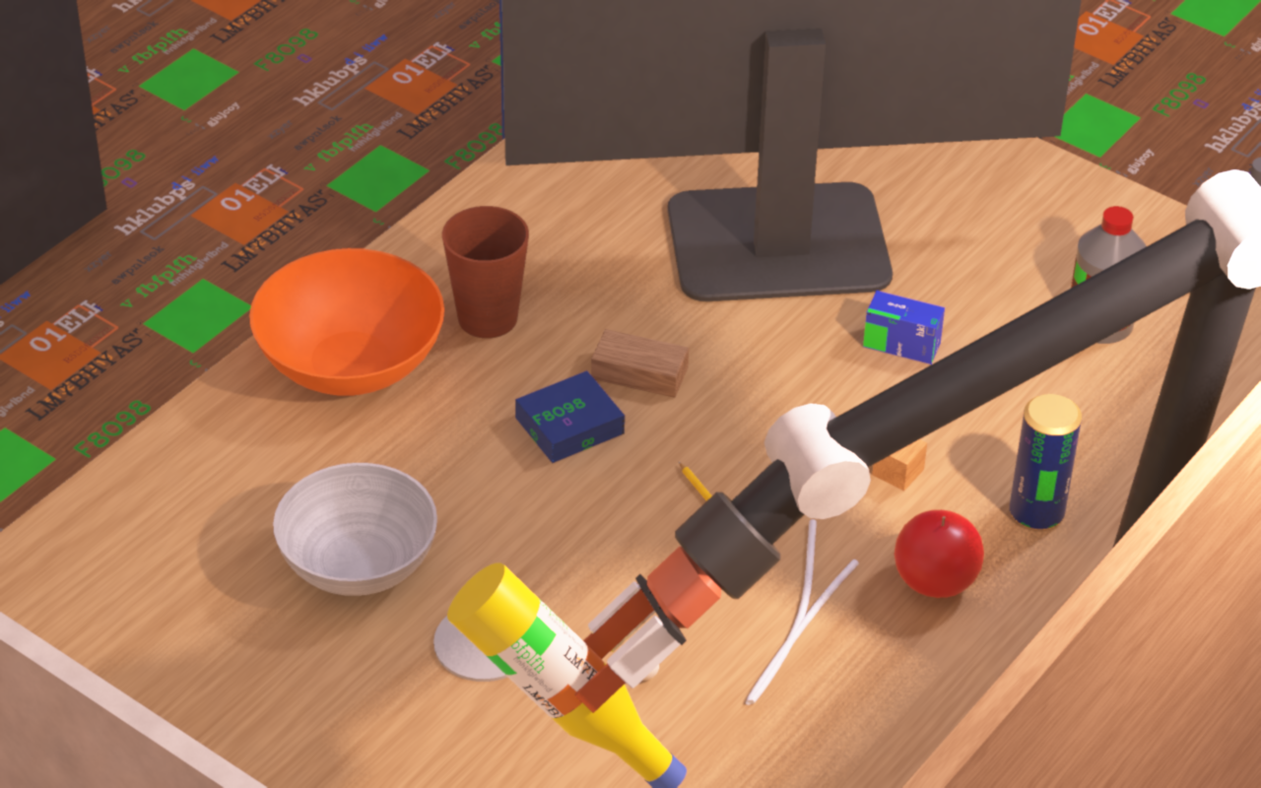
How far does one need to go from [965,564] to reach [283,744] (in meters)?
0.630

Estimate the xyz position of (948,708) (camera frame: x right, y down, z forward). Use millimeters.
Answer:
(281, 279, 2529)

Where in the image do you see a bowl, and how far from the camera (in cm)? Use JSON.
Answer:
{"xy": [347, 320], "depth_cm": 287.3}

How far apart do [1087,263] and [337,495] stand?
2.537ft

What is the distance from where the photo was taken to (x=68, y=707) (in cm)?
223.7

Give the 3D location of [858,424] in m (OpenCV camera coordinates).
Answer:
(0.175, 0.023, 2.188)

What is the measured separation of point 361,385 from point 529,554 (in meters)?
0.243

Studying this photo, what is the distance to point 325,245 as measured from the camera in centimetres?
407.9

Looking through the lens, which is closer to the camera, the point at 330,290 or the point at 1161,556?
the point at 1161,556

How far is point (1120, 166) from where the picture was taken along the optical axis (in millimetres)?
4234

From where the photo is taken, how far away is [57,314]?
3966 mm

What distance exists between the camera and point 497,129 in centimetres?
427.6

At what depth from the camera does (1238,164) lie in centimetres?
424.3

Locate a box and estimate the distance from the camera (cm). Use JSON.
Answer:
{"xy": [903, 327], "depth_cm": 282.9}

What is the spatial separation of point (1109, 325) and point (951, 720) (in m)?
0.504

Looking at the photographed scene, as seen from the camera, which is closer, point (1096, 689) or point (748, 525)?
point (1096, 689)

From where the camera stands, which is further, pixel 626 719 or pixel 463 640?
pixel 463 640

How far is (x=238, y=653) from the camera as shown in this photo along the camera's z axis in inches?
100.91

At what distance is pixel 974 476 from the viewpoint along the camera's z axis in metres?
2.738
